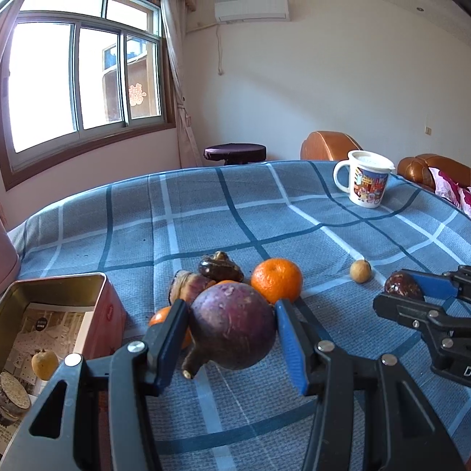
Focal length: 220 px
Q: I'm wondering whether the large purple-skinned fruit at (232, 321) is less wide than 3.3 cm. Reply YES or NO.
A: NO
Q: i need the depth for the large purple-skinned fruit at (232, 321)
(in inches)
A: Around 4.0 in
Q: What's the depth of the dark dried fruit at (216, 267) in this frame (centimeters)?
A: Around 20.5 cm
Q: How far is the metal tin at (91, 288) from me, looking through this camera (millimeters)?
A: Around 181 mm
